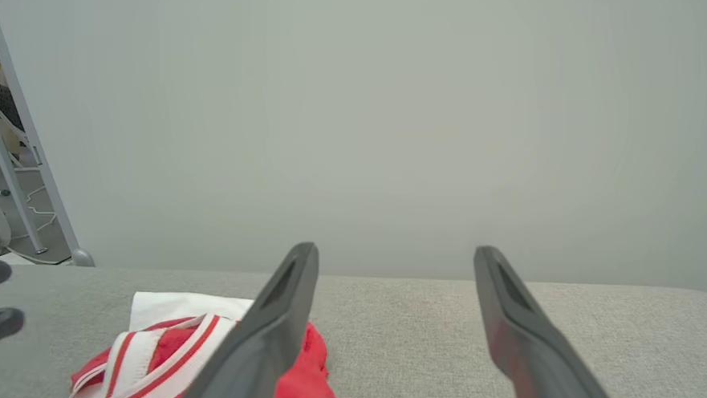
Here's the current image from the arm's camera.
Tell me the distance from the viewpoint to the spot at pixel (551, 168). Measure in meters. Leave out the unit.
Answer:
0.489
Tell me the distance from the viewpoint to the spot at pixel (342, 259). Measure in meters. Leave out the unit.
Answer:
0.621
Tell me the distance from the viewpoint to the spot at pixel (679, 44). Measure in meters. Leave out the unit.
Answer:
0.407
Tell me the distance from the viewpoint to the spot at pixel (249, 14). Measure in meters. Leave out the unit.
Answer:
0.522
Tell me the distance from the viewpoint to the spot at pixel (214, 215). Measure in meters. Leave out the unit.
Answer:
0.654
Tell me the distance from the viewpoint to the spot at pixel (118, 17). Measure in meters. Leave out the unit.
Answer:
0.570
